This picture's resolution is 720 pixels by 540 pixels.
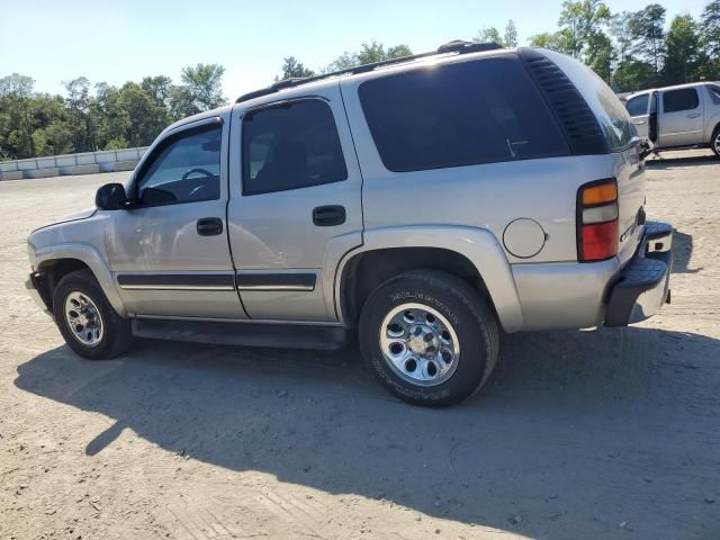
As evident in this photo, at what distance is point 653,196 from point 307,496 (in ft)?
29.3

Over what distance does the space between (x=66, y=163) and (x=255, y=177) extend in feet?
160

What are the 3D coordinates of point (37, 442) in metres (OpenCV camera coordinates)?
(-2.06, 1.10, 3.61)

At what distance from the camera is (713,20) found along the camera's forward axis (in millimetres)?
66312

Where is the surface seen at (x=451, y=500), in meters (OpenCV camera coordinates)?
(0.43, 1.07, 2.63)

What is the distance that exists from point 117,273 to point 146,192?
71 cm

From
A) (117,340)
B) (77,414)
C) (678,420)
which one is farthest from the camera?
(117,340)

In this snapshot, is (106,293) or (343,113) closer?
(343,113)

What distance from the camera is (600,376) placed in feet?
11.9

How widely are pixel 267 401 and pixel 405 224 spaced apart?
1562 millimetres

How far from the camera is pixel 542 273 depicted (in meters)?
2.98

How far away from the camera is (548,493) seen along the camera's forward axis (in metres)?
2.59

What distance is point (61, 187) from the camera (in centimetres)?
2716

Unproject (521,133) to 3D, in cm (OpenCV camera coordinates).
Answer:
(86, -73, 301)

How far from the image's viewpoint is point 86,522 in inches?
109

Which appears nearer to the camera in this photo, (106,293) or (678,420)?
(678,420)

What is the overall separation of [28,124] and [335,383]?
9023 centimetres

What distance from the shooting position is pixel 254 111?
390 cm

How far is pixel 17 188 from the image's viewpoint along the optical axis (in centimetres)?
3045

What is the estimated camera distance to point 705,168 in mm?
12539

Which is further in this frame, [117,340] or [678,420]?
[117,340]

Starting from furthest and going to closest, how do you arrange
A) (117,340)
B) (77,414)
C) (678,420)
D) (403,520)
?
(117,340) → (77,414) → (678,420) → (403,520)

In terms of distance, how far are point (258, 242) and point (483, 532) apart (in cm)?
223
